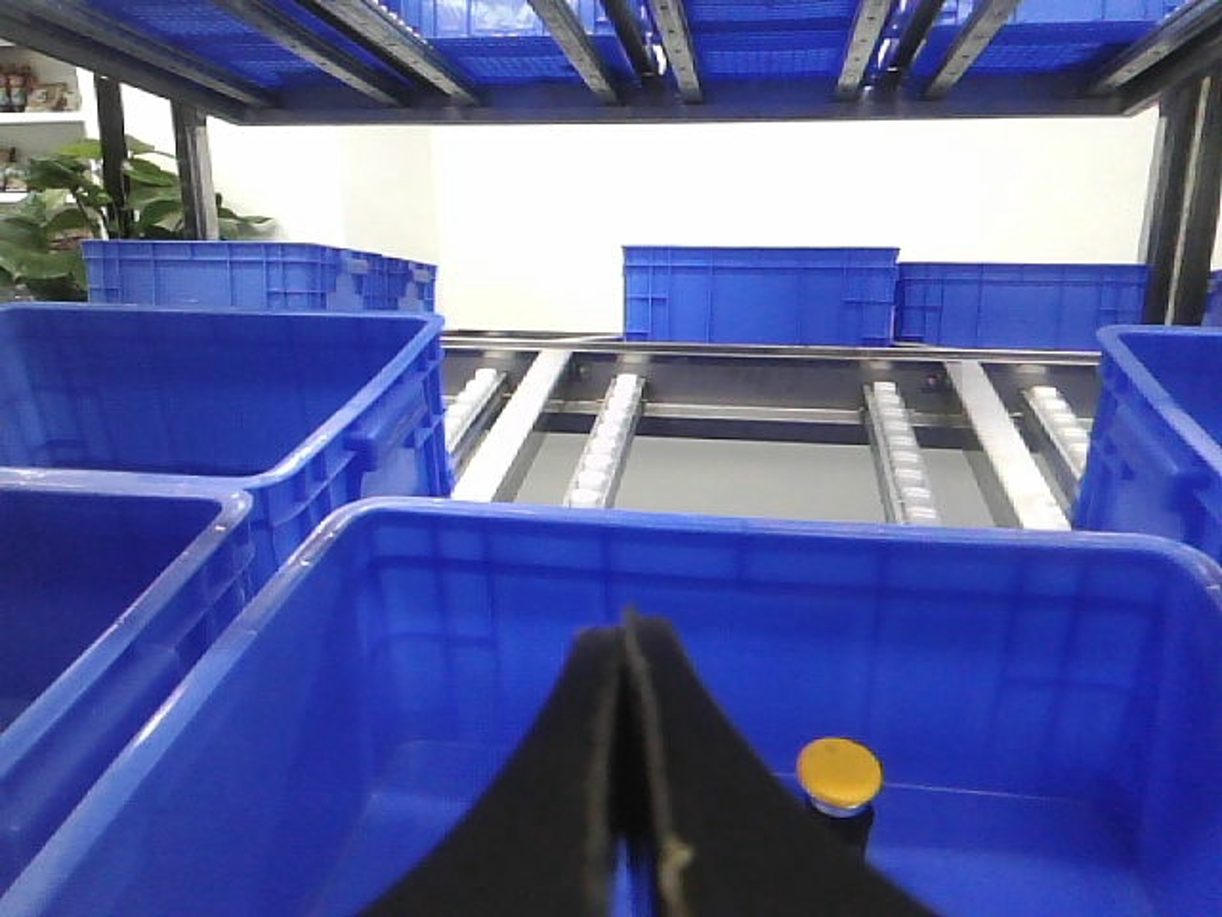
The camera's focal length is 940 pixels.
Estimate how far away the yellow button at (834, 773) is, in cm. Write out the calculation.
Real size: about 3.7 cm
Opposite edges: (799, 773), (881, 773)
Size in pixels = 881 - 799 = 82 px
Depth = focal length * real size / size in pixels = 940 * 3.7 / 82 = 42.4 cm
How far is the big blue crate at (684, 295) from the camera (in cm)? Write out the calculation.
Real size: about 42.3 cm
Opposite edges: (624, 294), (892, 297)
Size in pixels = sqrt((892 - 624)^2 + (297 - 294)^2) = 268 px
Depth = focal length * real size / size in pixels = 940 * 42.3 / 268 = 148.4 cm
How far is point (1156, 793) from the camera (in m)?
0.455
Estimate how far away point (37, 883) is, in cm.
29.3
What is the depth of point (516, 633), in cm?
51.8
